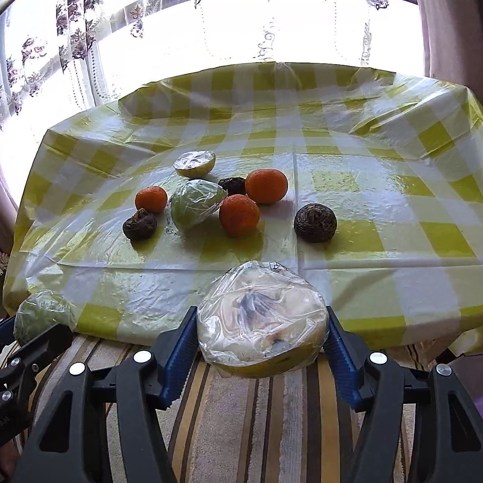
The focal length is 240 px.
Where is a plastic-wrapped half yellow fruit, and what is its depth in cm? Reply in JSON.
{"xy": [261, 317], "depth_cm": 9.6}
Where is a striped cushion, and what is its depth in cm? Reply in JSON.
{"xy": [258, 420], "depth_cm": 11.4}
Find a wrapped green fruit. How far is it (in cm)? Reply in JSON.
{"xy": [195, 208], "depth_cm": 20.4}
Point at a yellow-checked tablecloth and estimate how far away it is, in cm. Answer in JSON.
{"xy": [392, 198], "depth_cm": 24.6}
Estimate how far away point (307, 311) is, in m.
0.097
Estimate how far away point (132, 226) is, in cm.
22.9
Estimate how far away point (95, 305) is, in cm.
18.1
